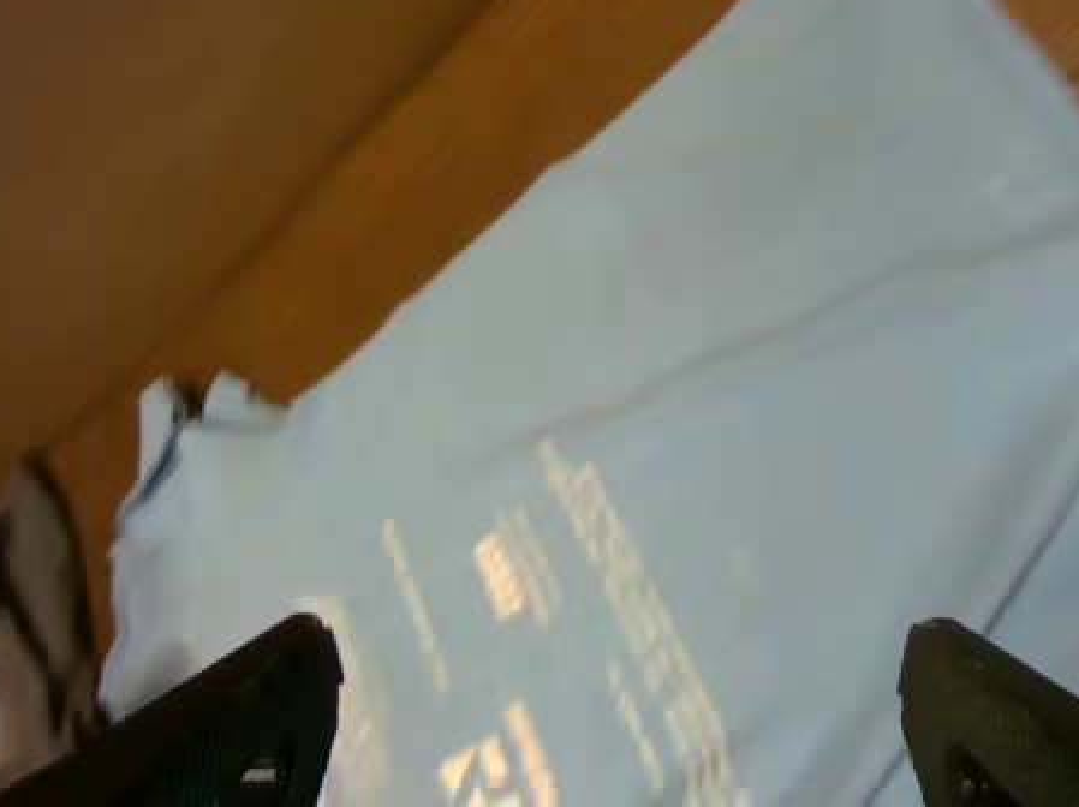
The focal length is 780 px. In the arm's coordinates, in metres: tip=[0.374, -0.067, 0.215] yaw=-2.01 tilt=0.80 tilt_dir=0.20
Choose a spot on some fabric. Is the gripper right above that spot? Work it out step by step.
Fabric: pixel (842, 378)
Going straight down, the gripper lands at: (942, 567)
Gap right in the picture ≈ -0.034 m
Gap up in the picture ≈ 0.072 m
Picture right, in the arm's axes = (cos(yaw), sin(yaw)) = (cos(-2.01), sin(-2.01)) = (-0.425, -0.905)
Picture up, in the arm's axes = (-sin(yaw), cos(yaw)) = (0.905, -0.425)
Move = gap right × picture right + gap up × picture up = -0.034 × (-0.425, -0.905) + 0.072 × (0.905, -0.425) = (0.080, 0.000) m
Goal = tip + move = (0.374, -0.067) + (0.080, 0.000) = (0.454, -0.067) m
Length of the move = √(0.080² + 0.000²) = 0.080 m
Lined up (within 0.02 m)? 0.080 ≥ 0.02, so no
